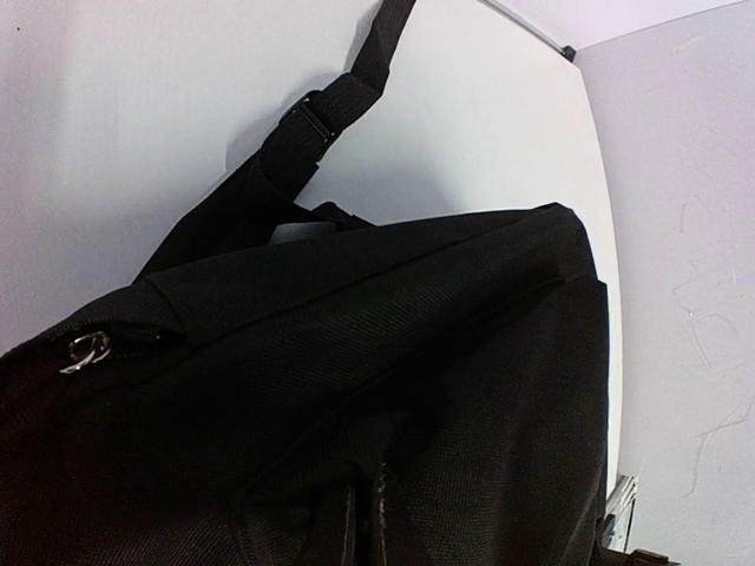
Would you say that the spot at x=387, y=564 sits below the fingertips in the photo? Yes.
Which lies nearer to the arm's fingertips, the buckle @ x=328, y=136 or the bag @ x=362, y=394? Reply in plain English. That would be the bag.
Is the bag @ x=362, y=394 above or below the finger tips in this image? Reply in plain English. In the image, the bag @ x=362, y=394 is above the finger tips.
